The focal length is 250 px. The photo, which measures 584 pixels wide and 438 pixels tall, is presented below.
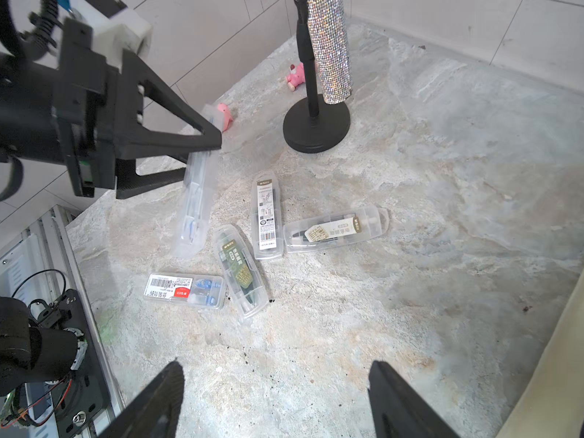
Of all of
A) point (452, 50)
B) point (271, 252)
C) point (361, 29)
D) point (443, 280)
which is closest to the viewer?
point (443, 280)

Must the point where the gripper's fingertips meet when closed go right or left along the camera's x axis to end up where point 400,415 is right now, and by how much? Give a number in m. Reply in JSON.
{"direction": "right", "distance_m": 0.038}

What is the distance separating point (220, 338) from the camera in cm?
31.6

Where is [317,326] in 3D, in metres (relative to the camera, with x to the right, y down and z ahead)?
(0.030, 0.124, 0.300)

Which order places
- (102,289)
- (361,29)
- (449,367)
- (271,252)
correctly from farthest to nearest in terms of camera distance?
(361,29) > (102,289) > (271,252) > (449,367)

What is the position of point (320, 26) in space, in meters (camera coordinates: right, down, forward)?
(0.029, -0.190, 0.272)

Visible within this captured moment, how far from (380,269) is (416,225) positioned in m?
0.076

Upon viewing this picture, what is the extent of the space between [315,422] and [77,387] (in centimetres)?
32.4

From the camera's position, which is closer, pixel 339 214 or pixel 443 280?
pixel 443 280

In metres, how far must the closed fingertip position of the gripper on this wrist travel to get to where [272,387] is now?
0.227

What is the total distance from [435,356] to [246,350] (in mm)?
215

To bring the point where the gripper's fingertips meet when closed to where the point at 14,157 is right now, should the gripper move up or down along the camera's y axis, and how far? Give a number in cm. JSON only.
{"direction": "up", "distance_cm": 9.3}

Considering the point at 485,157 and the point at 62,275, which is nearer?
the point at 485,157

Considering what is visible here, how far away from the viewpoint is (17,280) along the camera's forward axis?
16.93 inches

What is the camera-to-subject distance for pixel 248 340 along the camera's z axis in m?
0.308

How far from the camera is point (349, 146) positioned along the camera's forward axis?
1.369 ft

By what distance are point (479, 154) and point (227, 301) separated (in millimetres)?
401

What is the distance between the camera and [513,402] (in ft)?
0.770

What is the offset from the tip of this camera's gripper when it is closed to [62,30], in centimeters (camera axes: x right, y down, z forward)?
(-13.0, -15.9, 4.8)

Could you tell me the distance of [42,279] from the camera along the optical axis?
0.418 m

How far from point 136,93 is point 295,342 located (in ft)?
0.918

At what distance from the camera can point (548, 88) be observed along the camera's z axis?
38.4cm

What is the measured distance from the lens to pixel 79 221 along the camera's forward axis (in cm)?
46.9

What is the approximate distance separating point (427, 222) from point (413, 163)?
92mm

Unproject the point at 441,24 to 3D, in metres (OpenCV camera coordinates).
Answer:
(0.256, -0.313, 0.458)

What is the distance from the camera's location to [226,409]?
0.905 feet
